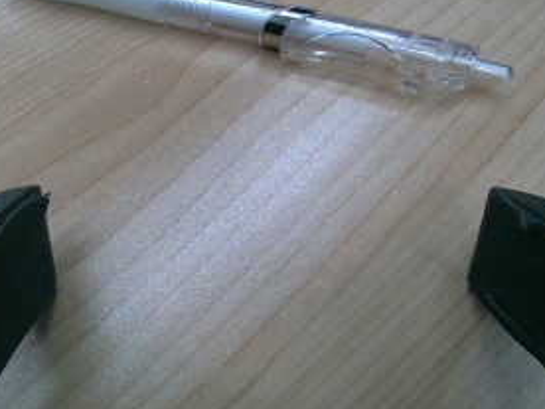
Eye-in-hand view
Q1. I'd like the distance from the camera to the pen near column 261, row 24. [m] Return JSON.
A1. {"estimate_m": 0.116}

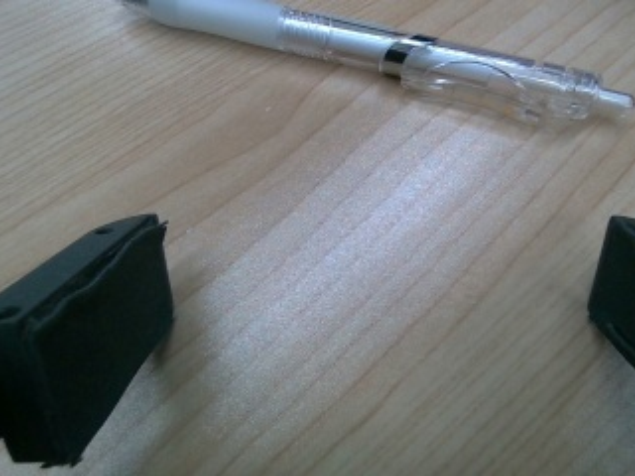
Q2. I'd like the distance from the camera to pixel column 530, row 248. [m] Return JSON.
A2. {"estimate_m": 0.098}

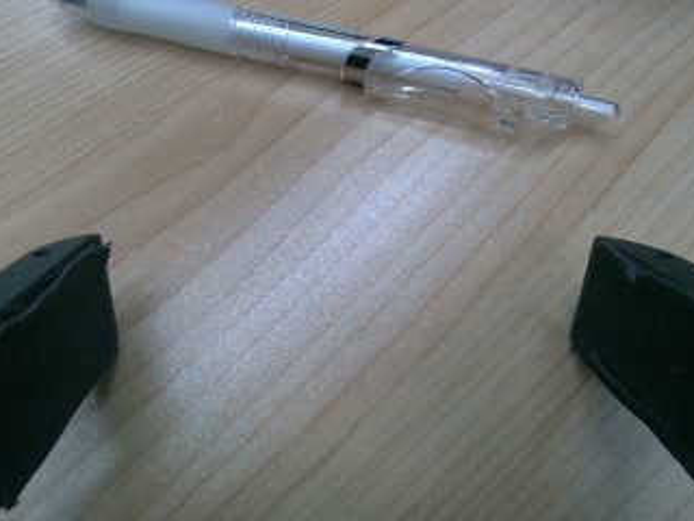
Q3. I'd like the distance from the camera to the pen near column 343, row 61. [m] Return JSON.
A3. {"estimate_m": 0.116}

